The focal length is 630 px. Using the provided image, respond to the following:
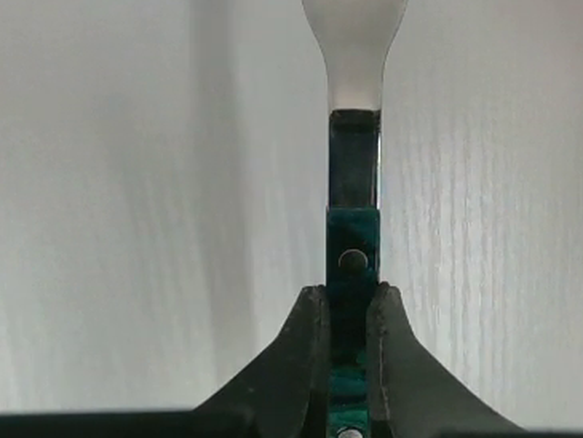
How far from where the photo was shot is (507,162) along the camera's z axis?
0.21 metres

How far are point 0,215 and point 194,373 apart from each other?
7.6 cm

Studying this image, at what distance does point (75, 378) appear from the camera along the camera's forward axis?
0.20 metres

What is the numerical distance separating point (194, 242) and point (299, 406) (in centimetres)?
12.6

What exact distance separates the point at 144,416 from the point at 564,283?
21.3cm

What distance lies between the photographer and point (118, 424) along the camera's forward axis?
3.5 cm

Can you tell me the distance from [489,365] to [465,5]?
126 millimetres

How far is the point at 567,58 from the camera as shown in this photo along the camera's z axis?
0.663 feet

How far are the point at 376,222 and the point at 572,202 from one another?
0.12m

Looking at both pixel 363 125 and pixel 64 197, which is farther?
pixel 64 197

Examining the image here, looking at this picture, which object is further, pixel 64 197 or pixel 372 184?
pixel 64 197

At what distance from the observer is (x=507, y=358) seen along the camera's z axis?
22.2cm

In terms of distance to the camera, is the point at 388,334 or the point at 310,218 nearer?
the point at 388,334

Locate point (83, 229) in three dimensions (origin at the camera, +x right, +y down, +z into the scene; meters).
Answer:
(-0.062, 0.003, 0.195)

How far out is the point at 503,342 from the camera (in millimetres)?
221

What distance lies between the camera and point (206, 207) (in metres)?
0.20

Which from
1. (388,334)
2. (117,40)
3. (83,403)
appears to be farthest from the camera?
(83,403)

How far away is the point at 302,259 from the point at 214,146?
4.6 cm

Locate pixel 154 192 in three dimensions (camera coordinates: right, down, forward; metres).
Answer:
(-0.042, -0.008, 0.195)

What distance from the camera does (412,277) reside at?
0.21 m

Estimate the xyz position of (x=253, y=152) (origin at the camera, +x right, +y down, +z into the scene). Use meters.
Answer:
(-0.012, -0.021, 0.196)

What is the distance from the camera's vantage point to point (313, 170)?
199 millimetres

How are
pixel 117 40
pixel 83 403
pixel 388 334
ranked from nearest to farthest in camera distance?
pixel 388 334 < pixel 117 40 < pixel 83 403
